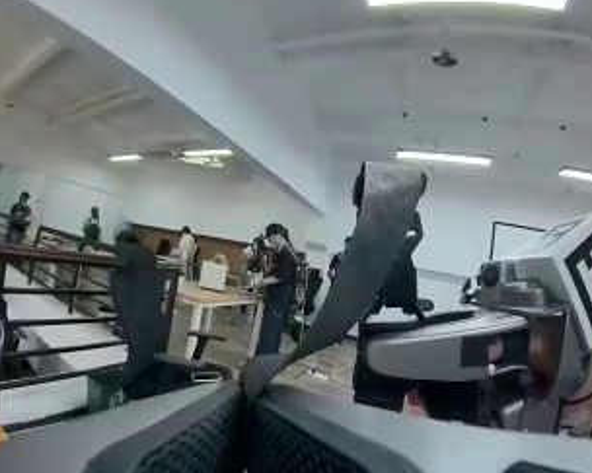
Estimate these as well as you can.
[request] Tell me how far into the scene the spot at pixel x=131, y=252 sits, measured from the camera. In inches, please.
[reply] 55.7 in.
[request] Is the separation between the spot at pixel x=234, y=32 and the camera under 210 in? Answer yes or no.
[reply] Yes.
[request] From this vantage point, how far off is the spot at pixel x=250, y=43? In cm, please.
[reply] 252.8 cm.
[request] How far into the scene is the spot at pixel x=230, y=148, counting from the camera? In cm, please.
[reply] 275.7 cm.
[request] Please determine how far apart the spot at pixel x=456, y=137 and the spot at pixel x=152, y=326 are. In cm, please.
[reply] 465.5 cm.
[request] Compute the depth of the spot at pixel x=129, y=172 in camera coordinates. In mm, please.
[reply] 5274 mm.
